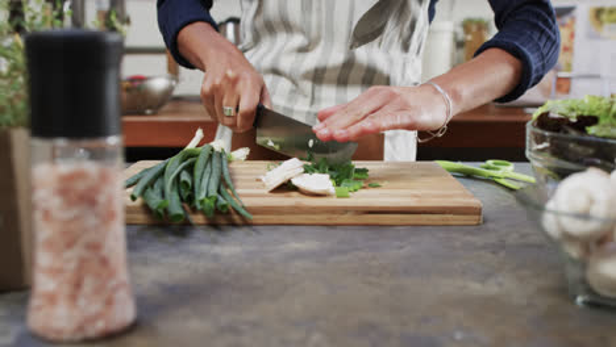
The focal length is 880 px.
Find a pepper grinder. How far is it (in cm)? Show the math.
Pixel: (78, 187)
Endpoints: (73, 29), (80, 339)
Apparent size = √((80 − 73)² + (339 − 29)²) = 310 px
Actual size ≈ 18.5 cm
Depth = focal length × actual size / apparent size = 880 × 18.5 / 310 = 52.5 cm
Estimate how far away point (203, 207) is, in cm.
72.2
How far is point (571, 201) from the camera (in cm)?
56.7
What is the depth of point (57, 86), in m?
0.52
